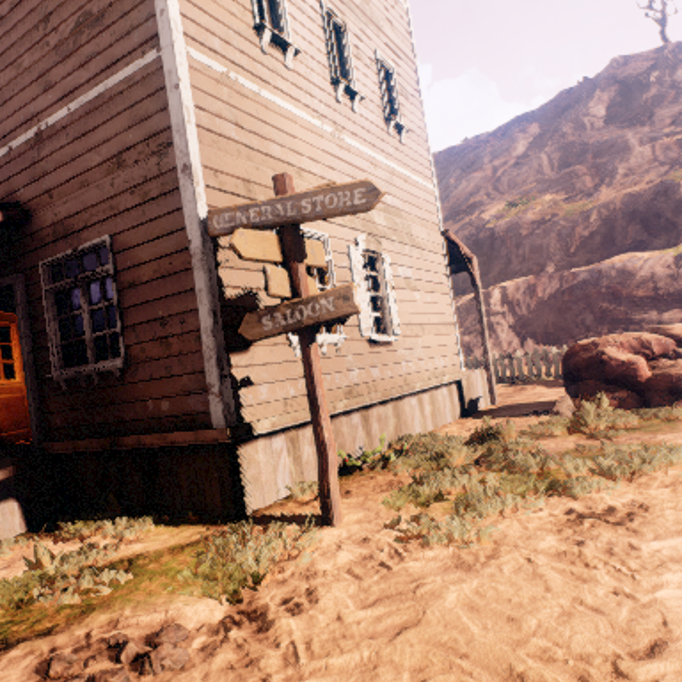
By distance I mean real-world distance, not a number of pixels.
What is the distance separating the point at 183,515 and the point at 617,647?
437 cm

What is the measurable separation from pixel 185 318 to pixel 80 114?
293 cm

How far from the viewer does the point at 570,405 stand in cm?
1005

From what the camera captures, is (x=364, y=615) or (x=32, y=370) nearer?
(x=364, y=615)

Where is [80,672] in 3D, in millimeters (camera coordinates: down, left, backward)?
(1848, 1448, -2935)

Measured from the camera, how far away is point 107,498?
21.4 feet

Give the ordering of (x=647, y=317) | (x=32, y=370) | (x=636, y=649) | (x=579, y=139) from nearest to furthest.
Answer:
(x=636, y=649), (x=32, y=370), (x=647, y=317), (x=579, y=139)

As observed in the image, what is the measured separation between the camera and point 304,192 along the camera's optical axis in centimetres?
513

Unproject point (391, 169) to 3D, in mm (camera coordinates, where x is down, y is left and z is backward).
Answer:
(-3108, -860, -10723)

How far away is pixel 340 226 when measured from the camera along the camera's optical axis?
8.55 m

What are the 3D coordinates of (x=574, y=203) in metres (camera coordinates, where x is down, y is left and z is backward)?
(-6.98, -11.73, -31.33)

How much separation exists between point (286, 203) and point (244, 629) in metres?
3.53

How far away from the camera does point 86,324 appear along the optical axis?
6634mm

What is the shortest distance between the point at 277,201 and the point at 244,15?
3380 millimetres

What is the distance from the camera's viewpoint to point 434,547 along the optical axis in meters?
4.17

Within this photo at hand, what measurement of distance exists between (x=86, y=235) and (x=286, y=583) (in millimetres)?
4812

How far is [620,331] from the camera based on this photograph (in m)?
19.5

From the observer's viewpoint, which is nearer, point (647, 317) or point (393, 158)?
point (393, 158)

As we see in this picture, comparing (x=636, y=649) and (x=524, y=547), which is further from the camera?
(x=524, y=547)

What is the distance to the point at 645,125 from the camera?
3956 cm

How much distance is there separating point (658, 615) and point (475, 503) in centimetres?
205

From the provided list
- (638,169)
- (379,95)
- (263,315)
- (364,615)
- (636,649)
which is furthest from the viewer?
(638,169)

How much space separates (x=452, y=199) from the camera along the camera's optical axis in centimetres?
4334
